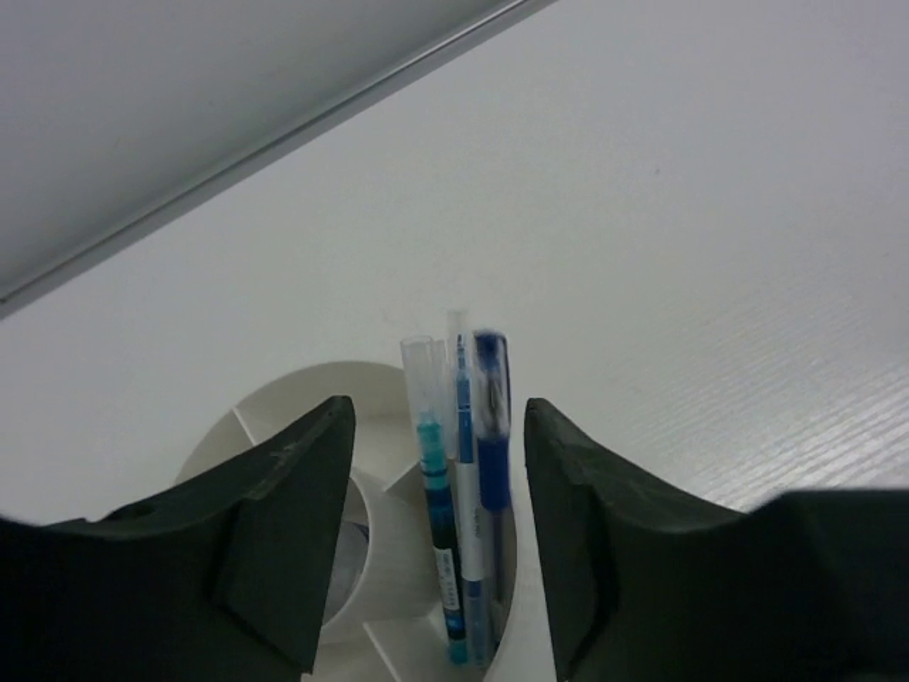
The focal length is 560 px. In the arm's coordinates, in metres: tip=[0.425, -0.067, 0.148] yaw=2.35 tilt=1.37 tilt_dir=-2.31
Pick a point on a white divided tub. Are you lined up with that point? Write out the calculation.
White divided tub: at (277, 405)
Going straight down, the gripper lands at: (475, 455)
Error right in the picture ≈ -0.090 m
Error up in the picture ≈ 0.033 m
Picture right, in the arm's axes = (cos(yaw), sin(yaw)) = (cos(2.35), sin(2.35)) = (-0.703, 0.711)
Picture up, in the arm's axes = (-sin(yaw), cos(yaw)) = (-0.711, -0.703)
Move = error right · picture right + error up · picture up = -0.090 · (-0.703, 0.711) + 0.033 · (-0.711, -0.703) = (0.040, -0.087) m
New position = tip + move = (0.425, -0.067) + (0.040, -0.087) = (0.465, -0.154) m
Distance to move = √(0.040² + (-0.087)²) = 0.096 m
Lined up (within 0.02 m)? 0.096 ≥ 0.02, so no
